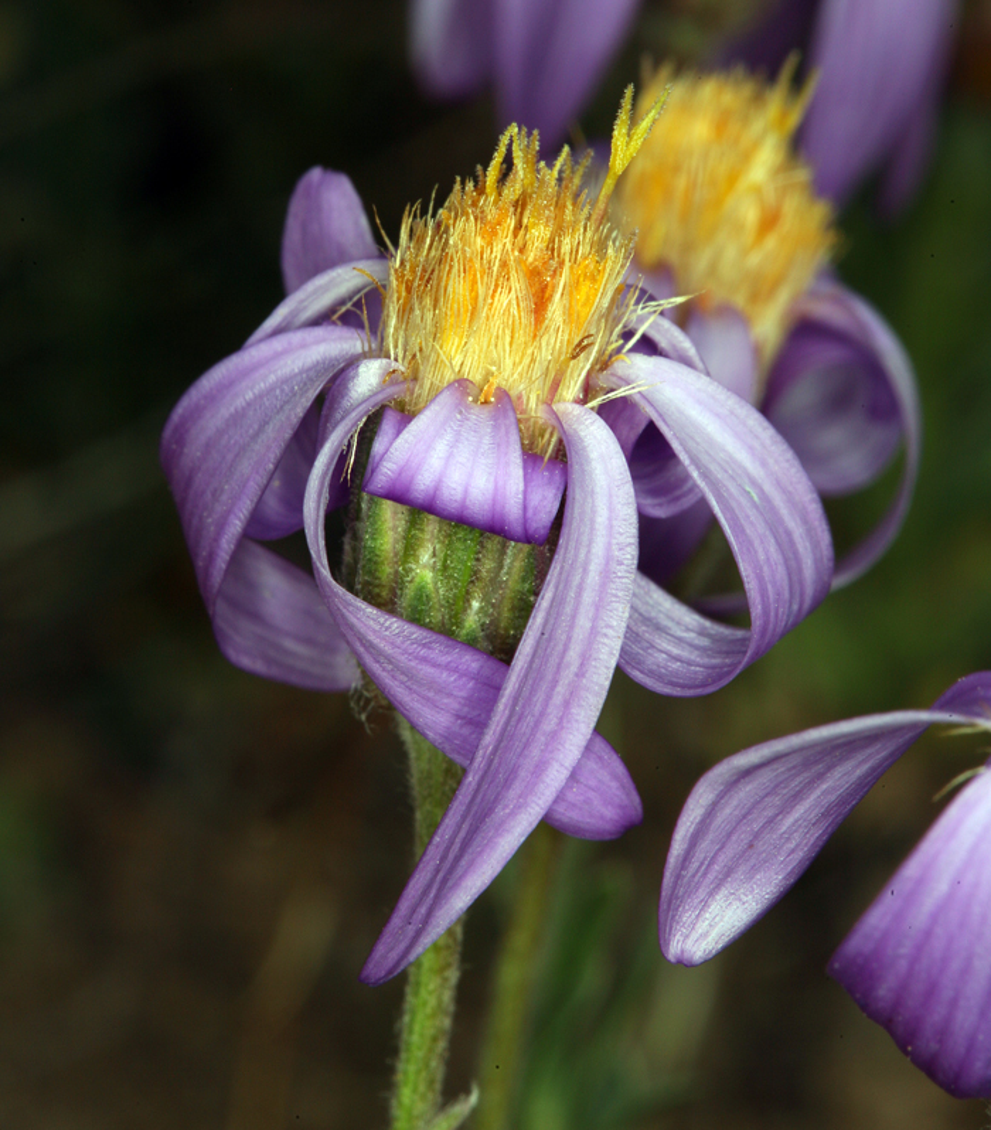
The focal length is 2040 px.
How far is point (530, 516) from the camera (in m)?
0.060
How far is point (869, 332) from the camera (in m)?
0.084
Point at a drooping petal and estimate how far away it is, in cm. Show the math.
Position in the image: (531, 698)
Edges: (374, 983), (620, 452)
Apparent size = √((620 − 374)² + (983 − 452)²) = 585 px
True size ≈ 1.7 cm
Depth = focal length × true size / apparent size = 2040 × 1.7 / 585 = 5.9 cm
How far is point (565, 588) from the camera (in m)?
0.059
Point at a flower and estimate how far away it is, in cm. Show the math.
Position in the image: (487, 466)
Edges: (416, 211), (565, 827)
Apparent size = √((565 − 416)² + (827 − 211)²) = 634 px
True size ≈ 2.0 cm
Depth = focal length × true size / apparent size = 2040 × 2.0 / 634 = 6.4 cm
